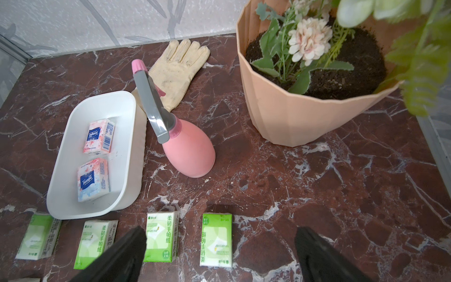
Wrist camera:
In which lateral direction, left or right, does the white storage box near (60, 195) sit relative to the gripper?
=> I'm going with left.
distance from camera to the white storage box near (60, 195)?
=> Roughly 31.5cm.
